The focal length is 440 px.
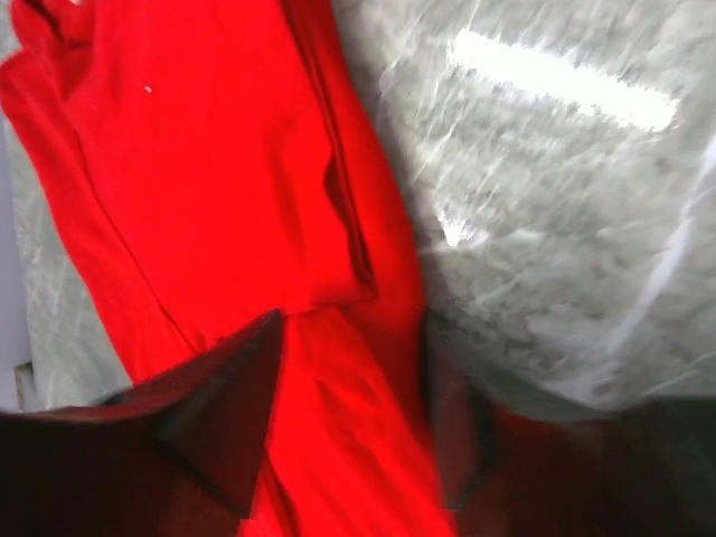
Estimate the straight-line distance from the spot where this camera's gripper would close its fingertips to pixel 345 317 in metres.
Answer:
0.008

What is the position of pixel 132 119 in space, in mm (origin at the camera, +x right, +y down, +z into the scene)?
(-113, -71, 211)

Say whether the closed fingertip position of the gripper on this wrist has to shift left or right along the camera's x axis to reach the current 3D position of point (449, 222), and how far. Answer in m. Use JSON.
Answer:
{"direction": "right", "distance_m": 0.031}

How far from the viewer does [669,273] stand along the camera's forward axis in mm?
104

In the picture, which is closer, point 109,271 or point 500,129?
point 500,129

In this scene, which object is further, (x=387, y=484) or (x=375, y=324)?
(x=387, y=484)

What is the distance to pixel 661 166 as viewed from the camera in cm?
10.0

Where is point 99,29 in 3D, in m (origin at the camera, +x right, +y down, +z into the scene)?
(-0.131, -0.116, 0.213)

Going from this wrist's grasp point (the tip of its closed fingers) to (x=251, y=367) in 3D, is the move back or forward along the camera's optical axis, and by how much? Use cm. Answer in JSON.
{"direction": "back", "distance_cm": 4.3}

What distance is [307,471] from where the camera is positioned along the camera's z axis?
0.202 metres

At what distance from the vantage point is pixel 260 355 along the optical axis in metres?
0.115

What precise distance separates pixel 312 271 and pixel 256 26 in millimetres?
83

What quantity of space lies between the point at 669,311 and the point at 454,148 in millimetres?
70

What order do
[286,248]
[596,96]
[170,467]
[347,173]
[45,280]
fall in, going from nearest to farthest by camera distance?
[170,467], [596,96], [347,173], [286,248], [45,280]

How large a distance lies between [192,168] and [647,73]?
0.169m

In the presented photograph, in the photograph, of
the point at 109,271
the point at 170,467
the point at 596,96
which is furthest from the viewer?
the point at 109,271

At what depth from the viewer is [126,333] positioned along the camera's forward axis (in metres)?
0.283

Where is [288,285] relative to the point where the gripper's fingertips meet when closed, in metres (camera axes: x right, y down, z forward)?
(-0.025, -0.011, 0.021)

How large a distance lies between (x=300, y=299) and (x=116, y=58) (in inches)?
6.02

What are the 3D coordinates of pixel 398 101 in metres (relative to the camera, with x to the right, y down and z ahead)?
(0.010, -0.052, 0.138)

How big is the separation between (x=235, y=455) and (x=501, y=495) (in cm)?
5.8

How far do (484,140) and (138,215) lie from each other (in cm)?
19.0

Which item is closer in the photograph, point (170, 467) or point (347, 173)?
point (170, 467)

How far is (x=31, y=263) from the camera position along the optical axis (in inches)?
16.88

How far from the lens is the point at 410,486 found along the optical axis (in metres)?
0.161

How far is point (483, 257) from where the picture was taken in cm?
13.3

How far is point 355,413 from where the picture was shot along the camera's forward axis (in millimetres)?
172
